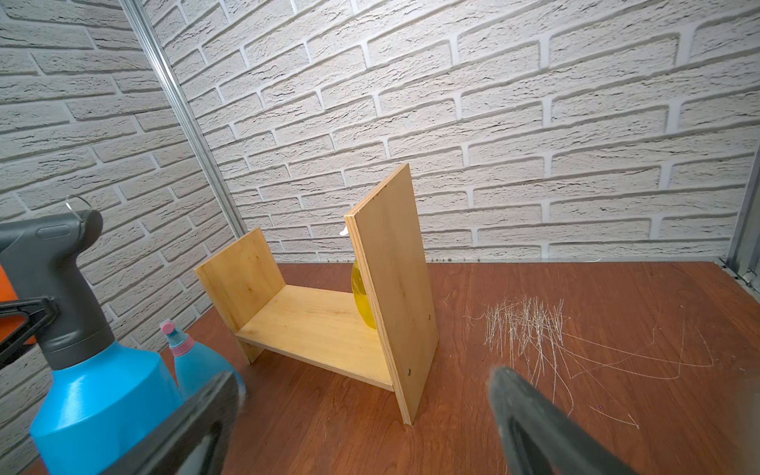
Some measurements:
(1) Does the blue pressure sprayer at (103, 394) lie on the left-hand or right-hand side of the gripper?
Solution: Left
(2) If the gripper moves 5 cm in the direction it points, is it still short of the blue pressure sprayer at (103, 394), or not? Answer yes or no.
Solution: Yes
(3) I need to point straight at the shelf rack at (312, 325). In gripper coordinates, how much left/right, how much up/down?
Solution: Left 10.4 cm; down 27.1 cm
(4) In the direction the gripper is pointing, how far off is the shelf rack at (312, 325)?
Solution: 30.5 cm
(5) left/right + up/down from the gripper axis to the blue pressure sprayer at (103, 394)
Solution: Left 23.2 cm; down 13.4 cm
